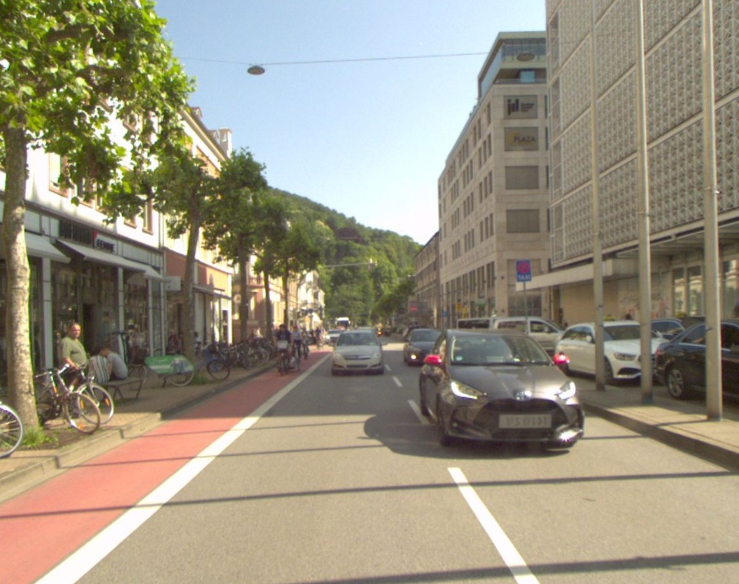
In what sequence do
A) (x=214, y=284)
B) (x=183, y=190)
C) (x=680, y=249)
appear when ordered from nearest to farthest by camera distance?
(x=183, y=190) < (x=680, y=249) < (x=214, y=284)

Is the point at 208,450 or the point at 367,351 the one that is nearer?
the point at 208,450

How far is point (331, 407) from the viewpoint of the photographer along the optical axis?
1227 cm

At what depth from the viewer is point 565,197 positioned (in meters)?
39.4

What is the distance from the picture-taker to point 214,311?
131 ft

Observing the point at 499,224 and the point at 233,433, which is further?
the point at 499,224

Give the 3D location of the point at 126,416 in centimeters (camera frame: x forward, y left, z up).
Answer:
(1120, 465, -240)

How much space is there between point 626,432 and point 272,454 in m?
5.20

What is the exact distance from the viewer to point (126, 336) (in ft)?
72.3

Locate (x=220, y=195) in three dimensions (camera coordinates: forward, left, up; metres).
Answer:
(17.75, 4.39, 2.79)

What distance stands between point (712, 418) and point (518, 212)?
177 feet

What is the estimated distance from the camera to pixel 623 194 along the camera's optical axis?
30.8m

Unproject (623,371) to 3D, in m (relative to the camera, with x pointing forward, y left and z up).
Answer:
(13.11, -5.55, -1.77)

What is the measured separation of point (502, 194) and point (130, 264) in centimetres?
4430

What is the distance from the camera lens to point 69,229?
747 inches

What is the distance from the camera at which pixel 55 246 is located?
715 inches

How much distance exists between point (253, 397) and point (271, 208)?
10.8 meters

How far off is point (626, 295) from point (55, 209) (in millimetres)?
27575

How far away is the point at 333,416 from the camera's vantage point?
1109 cm

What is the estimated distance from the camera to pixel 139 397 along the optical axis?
48.7ft

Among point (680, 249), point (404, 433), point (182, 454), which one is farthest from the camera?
point (680, 249)

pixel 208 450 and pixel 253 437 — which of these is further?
pixel 253 437

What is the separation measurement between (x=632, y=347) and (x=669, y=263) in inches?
651
